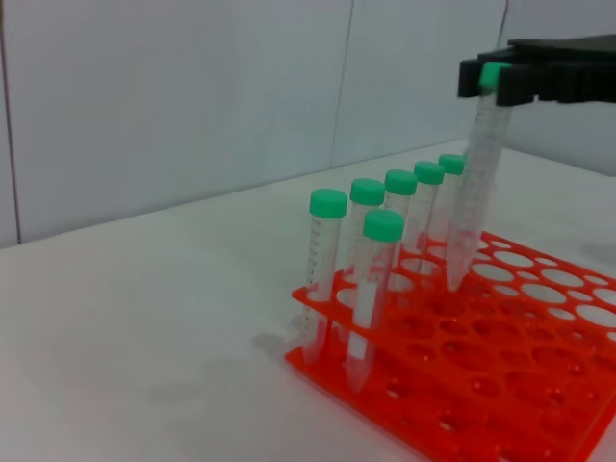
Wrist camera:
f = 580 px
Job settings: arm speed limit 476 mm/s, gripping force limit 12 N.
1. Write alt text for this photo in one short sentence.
A gripper holds a clear tube with a green cap above a red rack containing similar tubes.
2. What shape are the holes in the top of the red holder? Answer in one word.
Round
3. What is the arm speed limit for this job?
The arm speed limit is 476 mm/s.
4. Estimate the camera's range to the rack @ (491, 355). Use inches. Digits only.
12.6
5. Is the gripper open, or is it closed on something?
Closed on a capped tube
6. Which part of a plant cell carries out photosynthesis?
The chloroplast
